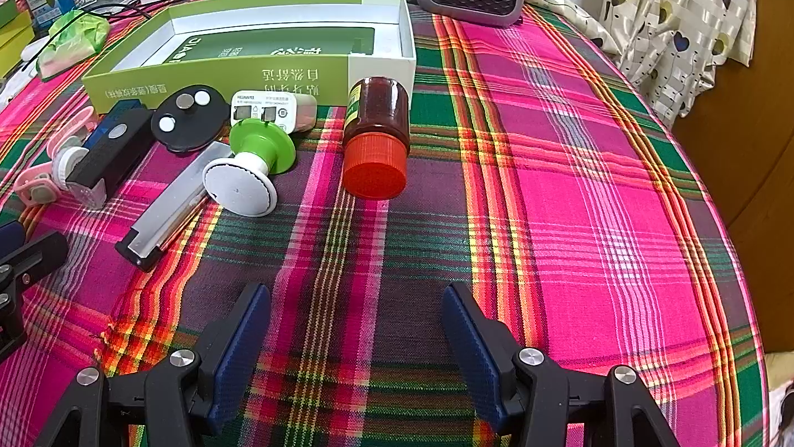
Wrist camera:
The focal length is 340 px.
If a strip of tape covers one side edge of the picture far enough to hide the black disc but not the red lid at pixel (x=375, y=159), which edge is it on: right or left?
left
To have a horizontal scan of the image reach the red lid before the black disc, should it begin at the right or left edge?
right
